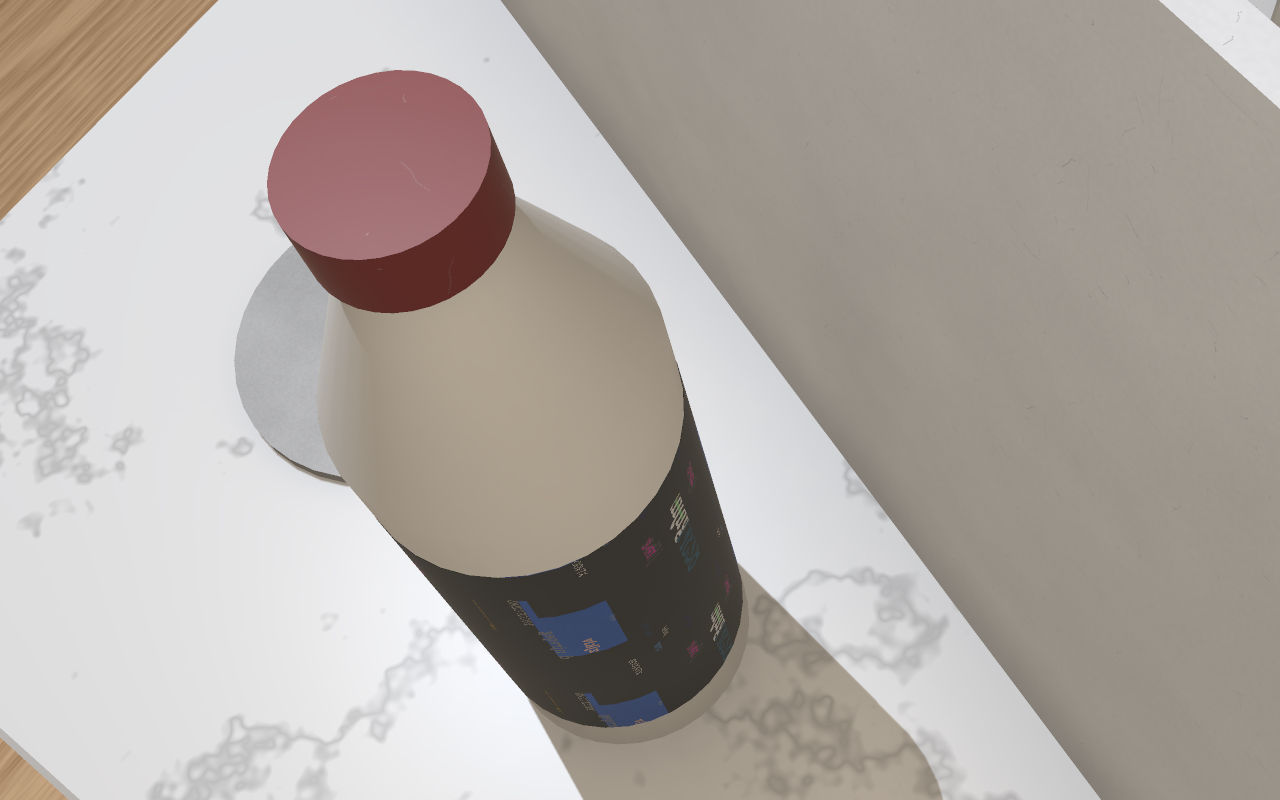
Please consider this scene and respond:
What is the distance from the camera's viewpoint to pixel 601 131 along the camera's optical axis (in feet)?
1.357

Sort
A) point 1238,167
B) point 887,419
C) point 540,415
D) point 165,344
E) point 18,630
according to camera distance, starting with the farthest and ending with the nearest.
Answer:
point 165,344
point 18,630
point 887,419
point 540,415
point 1238,167

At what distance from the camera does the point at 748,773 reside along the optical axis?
0.326 m

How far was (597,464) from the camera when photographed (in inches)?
8.67

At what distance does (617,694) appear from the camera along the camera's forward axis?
299 mm

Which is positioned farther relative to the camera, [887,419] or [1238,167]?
[887,419]

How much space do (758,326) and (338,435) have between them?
0.161 metres

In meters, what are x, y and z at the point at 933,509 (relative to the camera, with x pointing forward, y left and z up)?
(0.306, -0.062, -0.023)

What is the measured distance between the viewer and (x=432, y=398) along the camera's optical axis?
206 mm

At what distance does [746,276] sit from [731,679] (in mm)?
95

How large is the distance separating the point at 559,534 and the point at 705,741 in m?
0.121

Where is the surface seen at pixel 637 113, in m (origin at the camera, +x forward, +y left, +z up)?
(0.358, 0.001, 0.071)

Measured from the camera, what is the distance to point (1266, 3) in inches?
15.54

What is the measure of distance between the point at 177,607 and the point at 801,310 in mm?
177

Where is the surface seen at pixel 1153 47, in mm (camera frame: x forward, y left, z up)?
(137, -49, 33)

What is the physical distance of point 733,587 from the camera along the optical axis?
31.3 centimetres

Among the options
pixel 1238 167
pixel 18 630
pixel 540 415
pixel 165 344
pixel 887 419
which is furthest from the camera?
pixel 165 344

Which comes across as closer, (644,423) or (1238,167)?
(1238,167)

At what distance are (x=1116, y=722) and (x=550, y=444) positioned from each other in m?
0.127

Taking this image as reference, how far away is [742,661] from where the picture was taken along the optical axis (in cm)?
33.8

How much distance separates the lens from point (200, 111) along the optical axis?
447 mm

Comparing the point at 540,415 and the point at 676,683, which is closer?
the point at 540,415

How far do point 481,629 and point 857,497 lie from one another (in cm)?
11.6
